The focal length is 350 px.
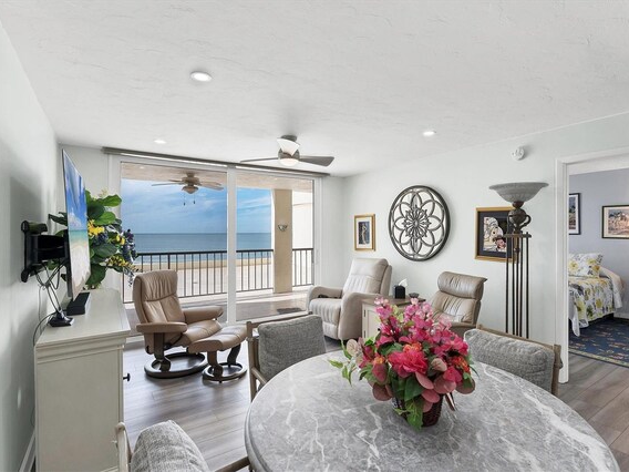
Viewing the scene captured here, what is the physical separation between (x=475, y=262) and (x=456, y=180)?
1.01 metres

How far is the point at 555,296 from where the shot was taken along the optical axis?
3.23 meters

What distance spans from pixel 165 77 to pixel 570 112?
3.09 m

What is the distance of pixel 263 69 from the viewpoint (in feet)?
7.05

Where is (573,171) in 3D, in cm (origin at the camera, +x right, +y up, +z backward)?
(382, 95, -500)

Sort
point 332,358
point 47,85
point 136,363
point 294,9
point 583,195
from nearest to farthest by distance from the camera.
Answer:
1. point 294,9
2. point 332,358
3. point 47,85
4. point 136,363
5. point 583,195

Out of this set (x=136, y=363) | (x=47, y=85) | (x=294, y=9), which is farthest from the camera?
(x=136, y=363)

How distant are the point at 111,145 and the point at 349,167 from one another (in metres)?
3.04

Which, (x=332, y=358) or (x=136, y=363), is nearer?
(x=332, y=358)

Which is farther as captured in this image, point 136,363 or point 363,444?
point 136,363

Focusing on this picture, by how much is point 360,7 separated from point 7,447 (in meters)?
2.68

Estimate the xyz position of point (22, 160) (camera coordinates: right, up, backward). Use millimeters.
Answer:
(-1709, 445, -2141)

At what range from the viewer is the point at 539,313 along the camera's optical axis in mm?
3365

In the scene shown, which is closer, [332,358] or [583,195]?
[332,358]

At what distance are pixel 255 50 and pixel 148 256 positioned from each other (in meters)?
5.17

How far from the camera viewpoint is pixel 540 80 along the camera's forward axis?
87.4 inches

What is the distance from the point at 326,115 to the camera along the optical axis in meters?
2.96

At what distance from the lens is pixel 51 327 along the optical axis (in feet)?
6.85

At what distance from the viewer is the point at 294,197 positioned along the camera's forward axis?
767 centimetres

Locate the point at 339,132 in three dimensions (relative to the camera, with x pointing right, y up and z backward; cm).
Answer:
(25, 102, -343)

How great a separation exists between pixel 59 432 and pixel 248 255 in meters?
5.45

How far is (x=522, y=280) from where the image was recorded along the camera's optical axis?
338 cm

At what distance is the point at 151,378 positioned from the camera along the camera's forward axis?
342cm
